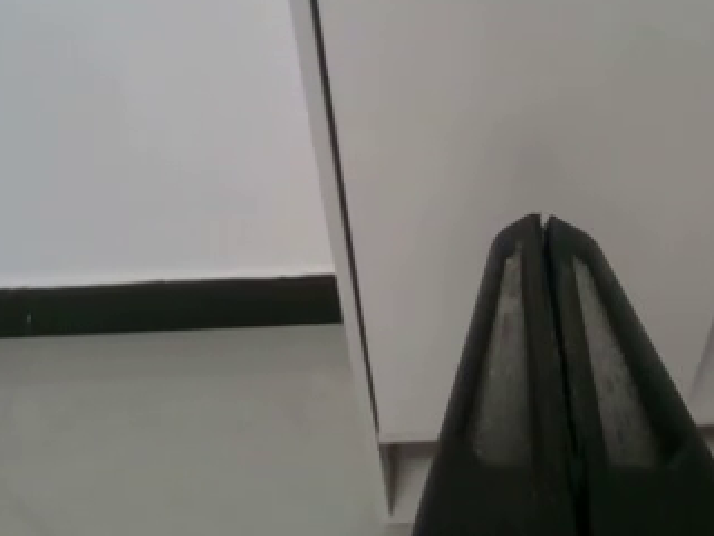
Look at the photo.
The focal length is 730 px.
Operator: How far away from the viewer does pixel 222,215 sit? Answer in millimeters. Tell me briefly.
Robot: Approximately 881 mm.
Operator: Please identify which of pixel 72,289 and pixel 690,94 is nearest the camera. Answer in a sentence.
Robot: Pixel 690,94 is nearer.
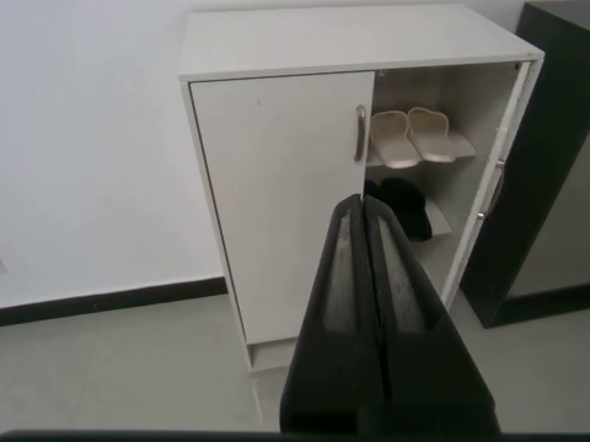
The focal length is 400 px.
Operator: How far away from the viewer does pixel 181,258 sit? Answer in millimeters. Tell me briefly.
Robot: Approximately 1244 mm.
Operator: Please identify which of pixel 173,36 and pixel 210,92 is nearest the camera. Answer in a sentence.
Robot: Pixel 210,92 is nearer.
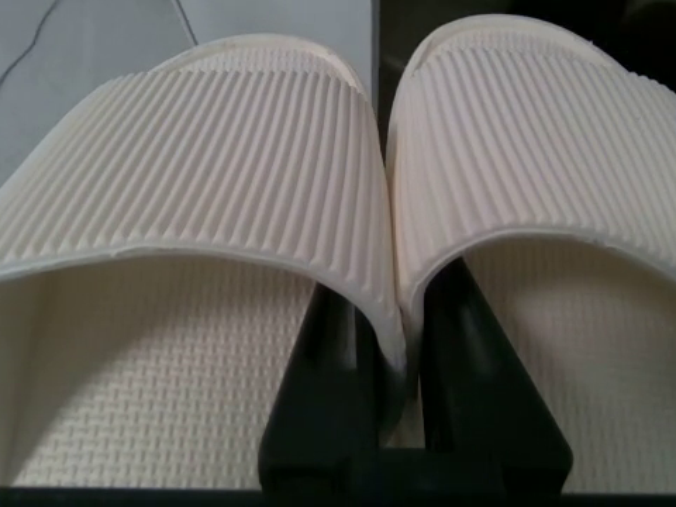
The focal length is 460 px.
Operator: How far away from the viewer does pixel 434,71 sit? Answer in millimeters. Tell me briefly.
Robot: Approximately 136 mm.
Operator: Please identify which of pixel 40,24 and pixel 182,80 is nearest the camera. Answer in a sentence.
Robot: Pixel 182,80 is nearer.
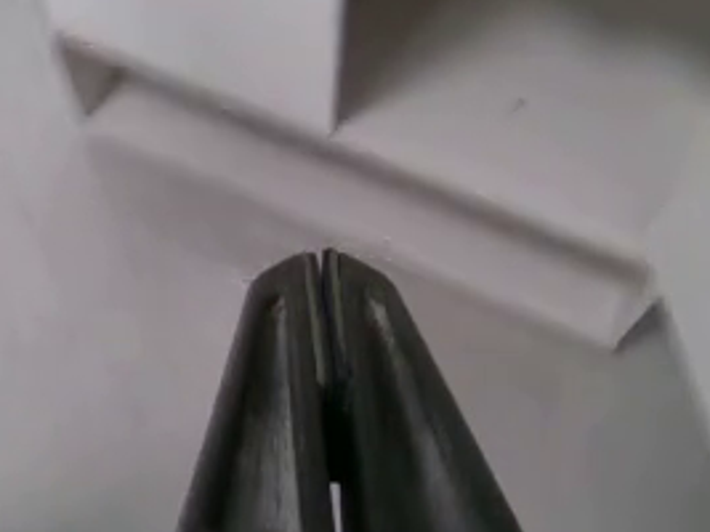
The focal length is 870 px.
Operator: How far away from the viewer does pixel 70,118 sit? Answer in millimeters. Tell me briefly.
Robot: Approximately 946 mm.
